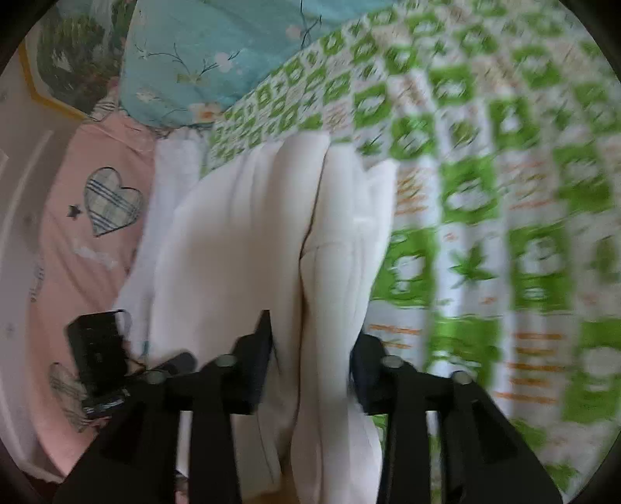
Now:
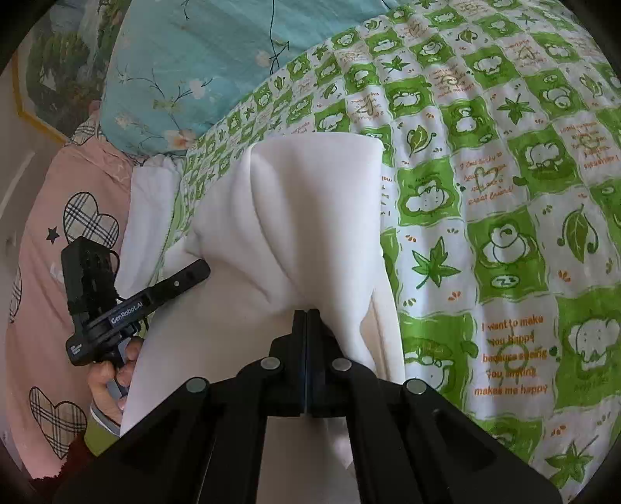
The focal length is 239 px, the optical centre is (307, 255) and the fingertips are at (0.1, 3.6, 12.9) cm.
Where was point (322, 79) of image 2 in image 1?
[359, 57]
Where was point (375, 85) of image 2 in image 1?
[417, 70]
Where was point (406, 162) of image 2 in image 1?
[450, 155]
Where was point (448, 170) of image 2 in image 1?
[492, 170]
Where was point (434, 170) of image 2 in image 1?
[477, 167]
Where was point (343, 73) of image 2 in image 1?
[382, 53]
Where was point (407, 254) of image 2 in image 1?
[446, 253]
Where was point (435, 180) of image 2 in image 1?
[478, 178]
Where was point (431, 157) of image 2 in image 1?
[475, 154]
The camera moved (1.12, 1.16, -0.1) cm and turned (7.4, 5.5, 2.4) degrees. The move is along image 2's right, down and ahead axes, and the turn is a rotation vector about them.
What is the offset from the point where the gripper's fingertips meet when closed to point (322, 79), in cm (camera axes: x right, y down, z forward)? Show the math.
Same point in image 1: (359, 57)
Lens distortion: too large to triangulate
Depth by eye ≈ 22.5 cm
Right of the camera ≈ 1.7 cm
Down from the camera ≈ -20.7 cm
From the fingertips = (right, down, depth) − fingertips = (1.7, -20.7, 22.5) − (0.1, 3.6, 12.9) = (1.6, -24.3, 9.6) cm
Between the fingers? no
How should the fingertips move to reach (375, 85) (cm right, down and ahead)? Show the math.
Same point in image 1: (417, 70)
Lens distortion: too large to triangulate
Depth by eye ≈ 17.3 cm
Right of the camera ≈ 6.2 cm
Down from the camera ≈ -15.6 cm
From the fingertips = (right, down, depth) − fingertips = (6.2, -15.6, 17.3) − (0.1, 3.6, 12.9) = (6.1, -19.2, 4.4) cm
Between the fingers? no
